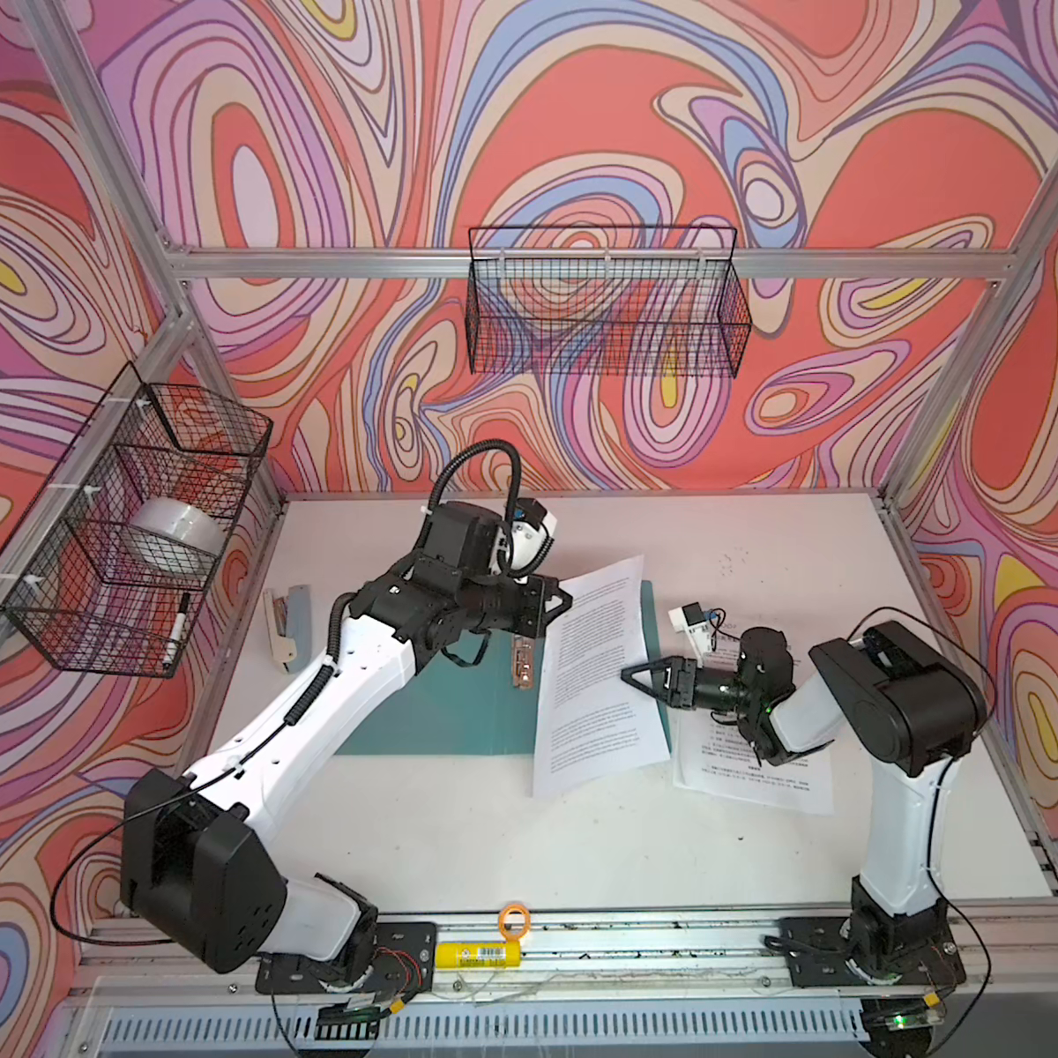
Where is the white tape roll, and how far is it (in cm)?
(178, 519), 74.0 cm
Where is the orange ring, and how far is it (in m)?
(517, 907), 0.776 m
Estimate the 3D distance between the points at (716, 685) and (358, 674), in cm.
51.6
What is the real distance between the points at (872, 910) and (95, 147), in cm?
123.7
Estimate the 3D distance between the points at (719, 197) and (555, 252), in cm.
23.8
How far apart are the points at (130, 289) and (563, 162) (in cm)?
60.2
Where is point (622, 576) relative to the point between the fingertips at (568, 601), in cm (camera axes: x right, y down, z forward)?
7.7, -2.8, 10.8
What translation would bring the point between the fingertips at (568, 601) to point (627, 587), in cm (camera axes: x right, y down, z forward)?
8.4, -1.2, 11.4
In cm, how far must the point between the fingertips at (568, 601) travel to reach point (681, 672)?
19.7
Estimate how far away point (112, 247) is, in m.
0.830
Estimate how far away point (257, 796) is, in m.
0.424
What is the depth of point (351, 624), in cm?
53.6
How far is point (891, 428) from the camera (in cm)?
119.1
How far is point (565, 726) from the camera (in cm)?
85.4
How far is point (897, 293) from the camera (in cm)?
99.8
